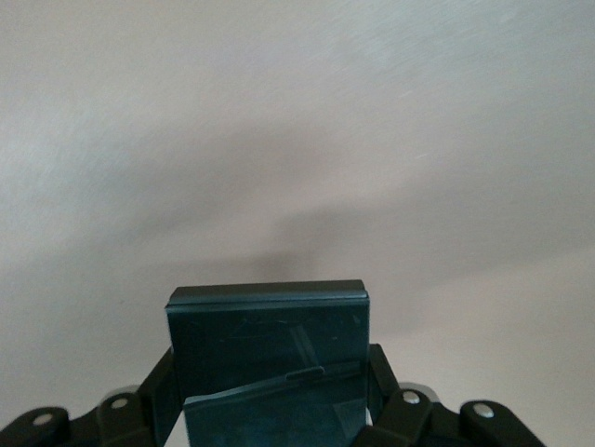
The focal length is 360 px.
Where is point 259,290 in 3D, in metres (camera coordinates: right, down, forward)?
(-0.014, 0.023, 0.129)

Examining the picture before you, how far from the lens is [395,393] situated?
11.2 cm

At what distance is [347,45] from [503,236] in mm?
140

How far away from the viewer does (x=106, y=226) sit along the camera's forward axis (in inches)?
7.94

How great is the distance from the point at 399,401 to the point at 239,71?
0.159 meters

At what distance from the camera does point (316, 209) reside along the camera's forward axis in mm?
202

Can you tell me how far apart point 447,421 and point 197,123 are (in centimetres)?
16.7

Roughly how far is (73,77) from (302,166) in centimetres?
12.2

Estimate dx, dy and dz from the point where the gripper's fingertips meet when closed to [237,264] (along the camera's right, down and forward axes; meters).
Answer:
(-0.026, -0.037, 0.047)

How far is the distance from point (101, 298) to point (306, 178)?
14.3 cm

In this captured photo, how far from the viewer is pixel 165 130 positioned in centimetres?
18.6

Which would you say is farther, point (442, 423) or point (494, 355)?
point (494, 355)

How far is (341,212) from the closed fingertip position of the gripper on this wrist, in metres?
0.085

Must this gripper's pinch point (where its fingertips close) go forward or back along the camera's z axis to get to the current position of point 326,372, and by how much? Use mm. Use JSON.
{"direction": "back", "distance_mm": 35}

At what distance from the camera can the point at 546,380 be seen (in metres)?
0.248

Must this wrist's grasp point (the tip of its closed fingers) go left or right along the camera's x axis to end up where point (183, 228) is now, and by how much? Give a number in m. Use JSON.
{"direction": "left", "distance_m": 0.055}

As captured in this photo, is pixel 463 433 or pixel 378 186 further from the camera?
pixel 378 186

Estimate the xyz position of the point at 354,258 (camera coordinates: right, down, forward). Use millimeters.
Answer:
(32, 20, 213)

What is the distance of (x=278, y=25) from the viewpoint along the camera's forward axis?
0.172 metres

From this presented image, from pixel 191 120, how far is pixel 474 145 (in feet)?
0.495

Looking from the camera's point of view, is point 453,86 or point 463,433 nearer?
point 463,433

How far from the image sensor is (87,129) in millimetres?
185

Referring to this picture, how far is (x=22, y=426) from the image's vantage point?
0.317 feet

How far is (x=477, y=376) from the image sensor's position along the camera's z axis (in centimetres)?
24.5

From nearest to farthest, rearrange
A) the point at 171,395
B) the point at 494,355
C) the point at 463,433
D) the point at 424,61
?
the point at 463,433, the point at 171,395, the point at 424,61, the point at 494,355

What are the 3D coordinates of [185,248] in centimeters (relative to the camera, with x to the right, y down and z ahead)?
(-6.6, 1.3, 20.7)

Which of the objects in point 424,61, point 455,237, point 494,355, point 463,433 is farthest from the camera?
point 494,355
